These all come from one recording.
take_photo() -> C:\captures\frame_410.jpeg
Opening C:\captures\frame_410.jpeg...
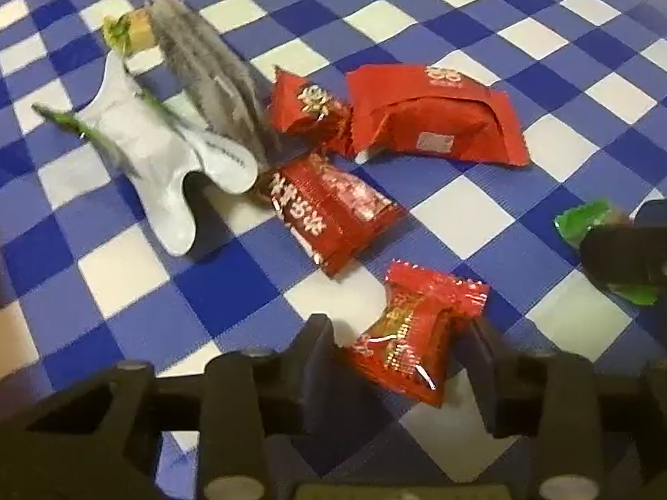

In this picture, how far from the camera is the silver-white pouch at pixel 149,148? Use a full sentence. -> The silver-white pouch at pixel 149,148 has a depth from the camera of 18.7 centimeters.
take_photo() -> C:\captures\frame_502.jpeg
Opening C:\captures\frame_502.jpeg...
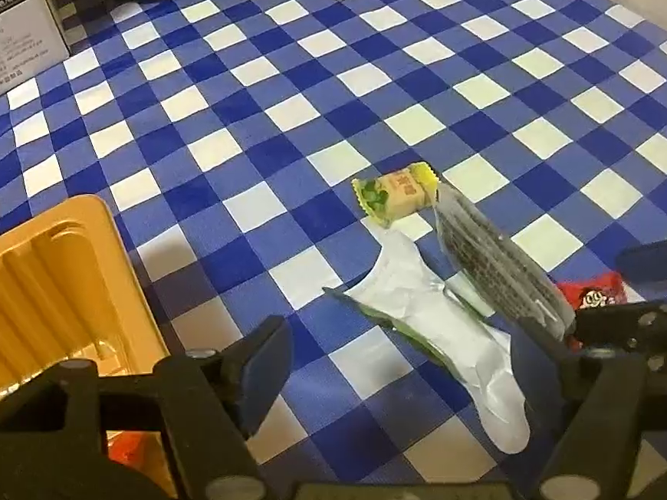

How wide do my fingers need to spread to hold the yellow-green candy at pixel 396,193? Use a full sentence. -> To grasp the yellow-green candy at pixel 396,193, the gripper must open about 2.6 centimeters.
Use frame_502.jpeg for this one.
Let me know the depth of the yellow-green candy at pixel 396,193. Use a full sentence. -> The yellow-green candy at pixel 396,193 has a depth from the camera of 29.7 centimeters.
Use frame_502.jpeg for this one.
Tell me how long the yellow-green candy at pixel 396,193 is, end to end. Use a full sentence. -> The length of the yellow-green candy at pixel 396,193 is about 4.4 centimeters.
